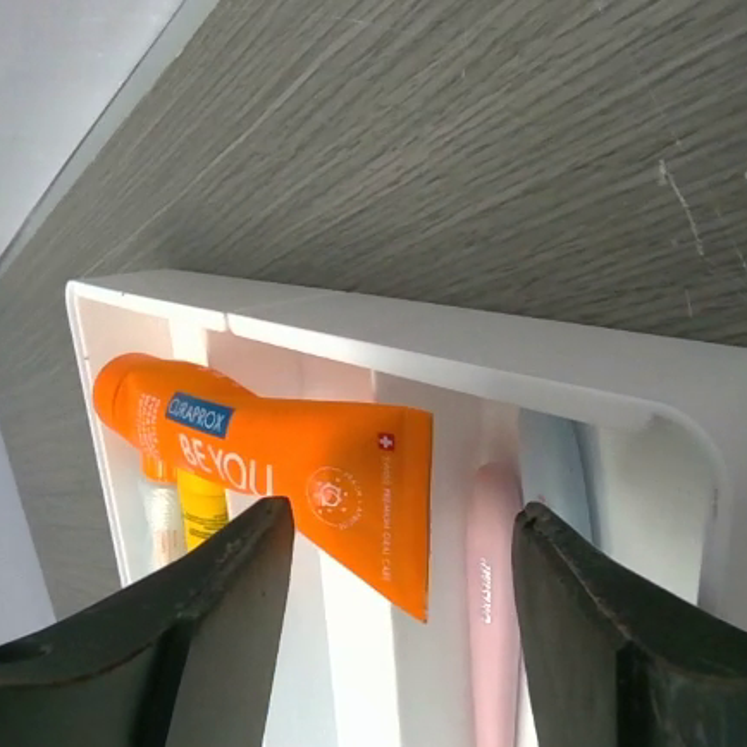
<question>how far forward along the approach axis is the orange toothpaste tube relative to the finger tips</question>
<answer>1.4 cm.</answer>
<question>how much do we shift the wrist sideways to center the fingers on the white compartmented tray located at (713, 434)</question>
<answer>Right 4.2 cm.</answer>
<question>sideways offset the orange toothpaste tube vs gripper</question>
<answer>Left 1.3 cm.</answer>
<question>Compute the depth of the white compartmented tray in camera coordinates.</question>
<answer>9.7 cm.</answer>
